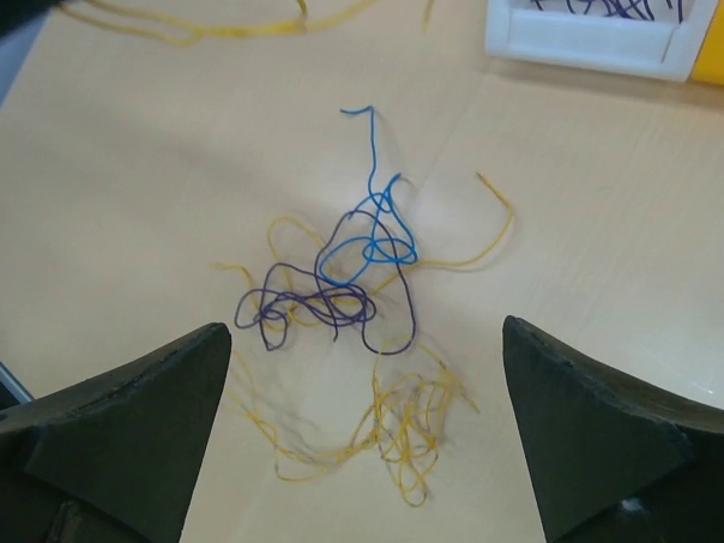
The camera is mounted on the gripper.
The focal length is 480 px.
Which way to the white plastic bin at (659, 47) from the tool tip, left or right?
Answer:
Right.
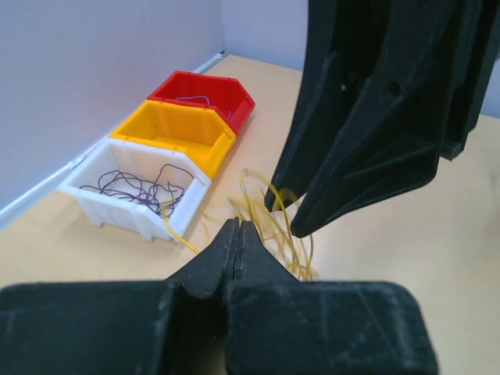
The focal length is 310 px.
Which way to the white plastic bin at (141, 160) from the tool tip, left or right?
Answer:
Left.
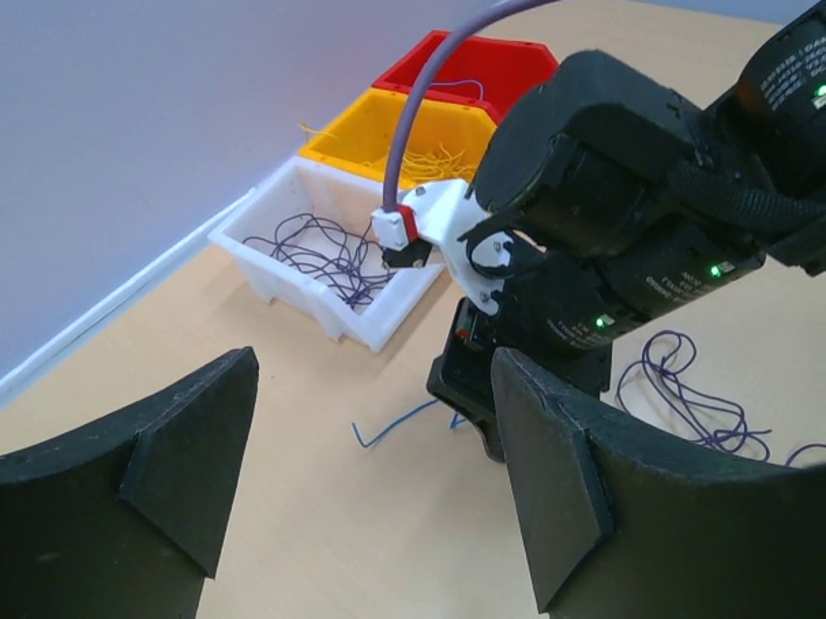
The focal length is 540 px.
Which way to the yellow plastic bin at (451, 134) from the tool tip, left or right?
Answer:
Right.
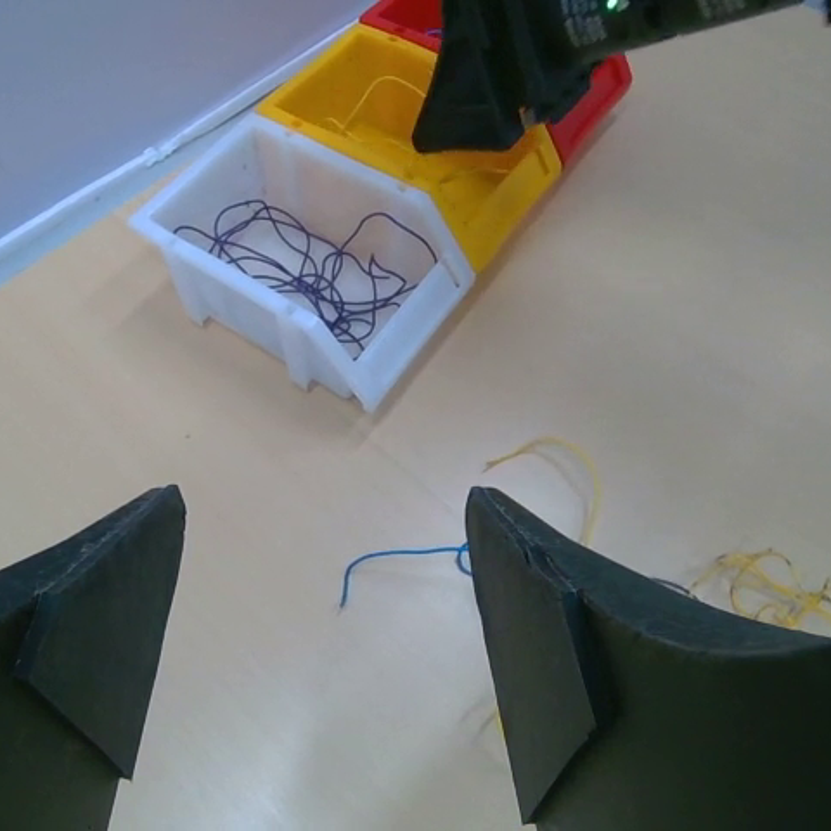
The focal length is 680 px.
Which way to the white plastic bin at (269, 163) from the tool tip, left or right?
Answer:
Left.
